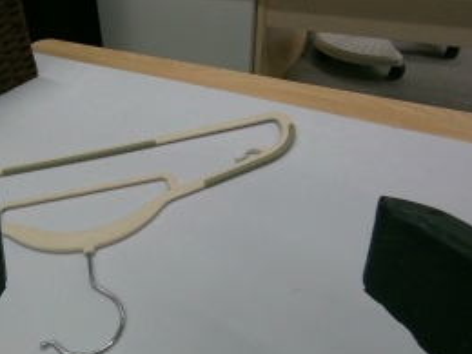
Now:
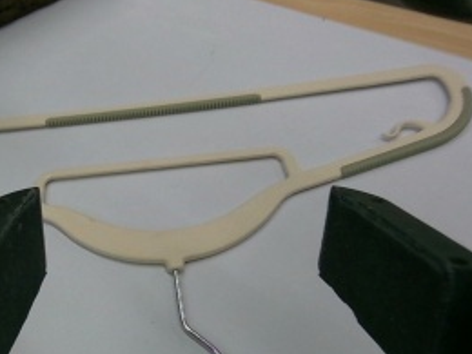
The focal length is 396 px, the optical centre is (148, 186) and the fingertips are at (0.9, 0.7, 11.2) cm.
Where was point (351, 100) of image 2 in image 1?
[217, 139]
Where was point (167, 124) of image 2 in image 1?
[90, 165]
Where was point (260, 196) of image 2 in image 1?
[149, 204]
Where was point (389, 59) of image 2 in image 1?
[246, 110]
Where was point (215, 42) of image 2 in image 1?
[127, 109]
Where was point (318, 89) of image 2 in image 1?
[195, 134]
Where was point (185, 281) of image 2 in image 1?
[95, 260]
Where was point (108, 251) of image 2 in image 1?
[42, 247]
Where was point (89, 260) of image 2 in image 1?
[30, 255]
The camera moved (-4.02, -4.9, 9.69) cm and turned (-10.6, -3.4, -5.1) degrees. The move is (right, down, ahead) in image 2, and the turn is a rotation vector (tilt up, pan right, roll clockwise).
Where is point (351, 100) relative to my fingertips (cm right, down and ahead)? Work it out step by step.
Same point in image 1: (217, 139)
Lens distortion: small
With the camera's turn undone = (217, 139) rotated by (10.6, 3.4, 5.1) degrees = (252, 69)
Disparity in x = 252 - 351 = -99 px
Pixels from centre = 252 - 148 = 104 px
Depth = (focal length × move right - pixels from centre × move ahead) / disparity = (396 × (-4.02) - 104 × 9.69) / (-99) = (-1591.92 - 1007.76) / (-99) = -2599.68 / (-99) = 26.3 cm
Right of the camera = (x - centre x) × depth / focal length = (351 - 148) × 26.3 / 396 = 13.5 cm
Down from the camera = (y - centre y) × depth / focal length = (100 - 186) × 26.3 / 396 = -5.7 cm
From the fingertips = (right, down, depth) - fingertips = (13.5, -5.7, 26.3) - (0.9, 0.7, 11.2) = (12.6, -6.4, 15.1) cm
Between the fingers? no
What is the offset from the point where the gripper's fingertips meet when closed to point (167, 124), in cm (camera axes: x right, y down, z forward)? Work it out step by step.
Same point in image 1: (90, 165)
Lens distortion: small
With the camera's turn undone = (90, 165) rotated by (10.6, 3.4, 5.1) degrees = (118, 86)
Disparity in x = 118 - 167 = -49 px
Pixels from centre = 118 - 148 = -30 px
Depth = (focal length × move right - pixels from centre × move ahead) / disparity = (396 × (-4.02) - (-30) × 9.69) / (-49) = (-1591.92 - (-290.7)) / (-49) = -1301.22 / (-49) = 26.6 cm
Right of the camera = (x - centre x) × depth / focal length = (167 - 148) × 26.6 / 396 = 1.3 cm
Down from the camera = (y - centre y) × depth / focal length = (124 - 186) × 26.6 / 396 = -4.2 cm
From the fingertips = (right, down, depth) - fingertips = (1.3, -4.2, 26.6) - (0.9, 0.7, 11.2) = (0.4, -4.9, 15.4) cm
Between the fingers? no
